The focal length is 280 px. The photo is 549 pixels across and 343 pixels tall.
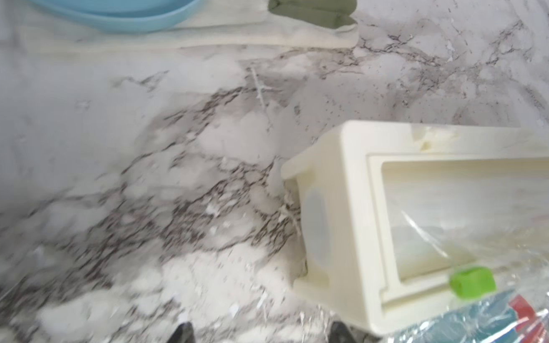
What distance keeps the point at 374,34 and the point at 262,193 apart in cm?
19.0

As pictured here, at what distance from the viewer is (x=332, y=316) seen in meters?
0.201

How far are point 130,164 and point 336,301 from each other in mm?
136

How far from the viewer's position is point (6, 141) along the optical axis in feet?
0.459

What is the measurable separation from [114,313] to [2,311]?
50mm

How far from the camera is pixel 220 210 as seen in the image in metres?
0.181

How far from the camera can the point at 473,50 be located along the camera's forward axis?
34.2 cm

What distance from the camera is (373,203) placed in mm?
133

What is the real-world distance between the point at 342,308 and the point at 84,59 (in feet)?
0.638

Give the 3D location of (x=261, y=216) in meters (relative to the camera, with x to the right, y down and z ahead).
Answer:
(-0.009, 0.029, 0.192)

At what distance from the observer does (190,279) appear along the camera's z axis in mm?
165

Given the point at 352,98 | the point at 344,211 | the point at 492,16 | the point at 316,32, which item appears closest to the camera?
the point at 344,211

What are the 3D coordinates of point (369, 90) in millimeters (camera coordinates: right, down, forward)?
(85, -68, 259)

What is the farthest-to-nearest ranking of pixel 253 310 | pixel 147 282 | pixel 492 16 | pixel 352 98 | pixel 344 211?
pixel 492 16 → pixel 352 98 → pixel 253 310 → pixel 147 282 → pixel 344 211

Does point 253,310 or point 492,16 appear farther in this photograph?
point 492,16

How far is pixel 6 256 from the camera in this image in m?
0.132

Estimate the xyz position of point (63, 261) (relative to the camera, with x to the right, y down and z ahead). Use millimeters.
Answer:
(-111, 45, 141)

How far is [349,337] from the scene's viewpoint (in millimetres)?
83

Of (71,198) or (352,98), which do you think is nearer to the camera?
(71,198)

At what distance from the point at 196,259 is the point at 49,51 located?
0.461ft

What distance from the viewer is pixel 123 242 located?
15.4cm
